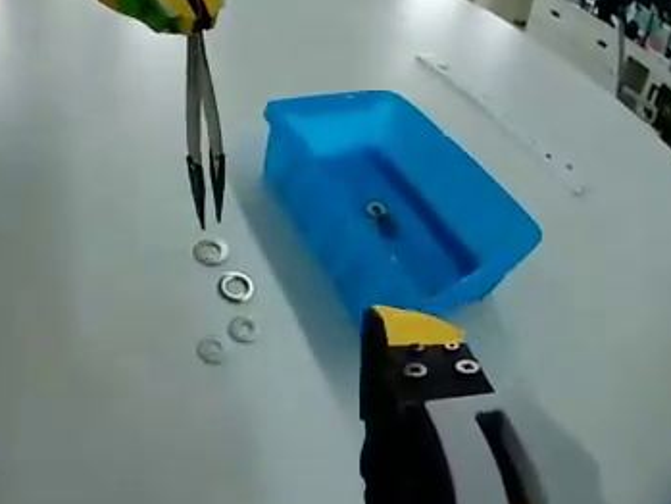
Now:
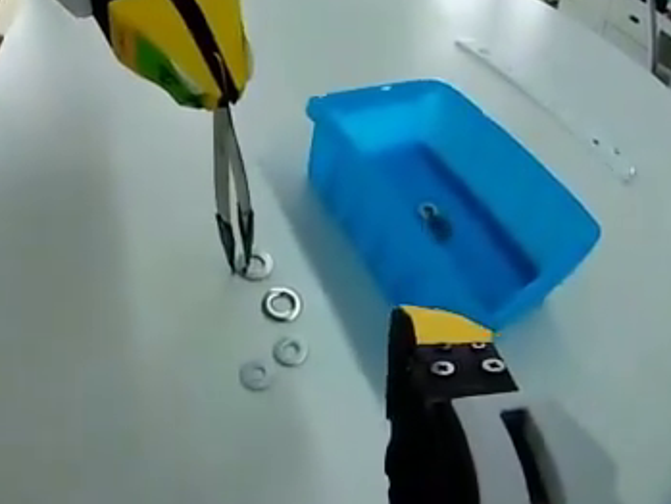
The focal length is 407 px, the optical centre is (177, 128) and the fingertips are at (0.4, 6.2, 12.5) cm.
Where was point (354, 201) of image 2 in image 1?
[307, 198]
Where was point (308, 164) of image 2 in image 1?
[264, 164]
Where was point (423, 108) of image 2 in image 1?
[376, 116]
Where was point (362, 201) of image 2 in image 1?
[314, 198]
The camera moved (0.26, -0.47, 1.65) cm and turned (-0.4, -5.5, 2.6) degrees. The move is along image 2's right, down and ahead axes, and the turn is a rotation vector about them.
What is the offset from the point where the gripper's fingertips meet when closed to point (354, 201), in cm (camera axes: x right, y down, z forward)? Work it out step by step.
In image 1: (307, 198)
Lens distortion: too large to triangulate
Depth ≈ 19.9 cm
Right of the camera ≈ 9.4 cm
Down from the camera ≈ 3.8 cm
From the fingertips = (right, down, depth) − fingertips = (9.4, 3.8, 19.9) − (0.4, 6.2, 12.5) = (9.0, -2.4, 7.4) cm
Would the fingertips close on that exact spot? no
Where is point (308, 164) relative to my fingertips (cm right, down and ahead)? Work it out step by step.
In image 1: (264, 164)
Lens distortion: small
Corrected for the turn = (264, 164) rotated by (0.4, 5.5, -2.6) degrees = (307, 157)
Disparity in y = 157 − 164 = -7 px, too small to triangulate
Depth ≈ 25.0 cm
Right of the camera ≈ 8.4 cm
Down from the camera ≈ 2.3 cm
From the fingertips = (right, down, depth) − fingertips = (8.4, 2.3, 25.0) − (0.4, 6.2, 12.5) = (8.0, -3.9, 12.5) cm
Would the fingertips close on that exact spot? no
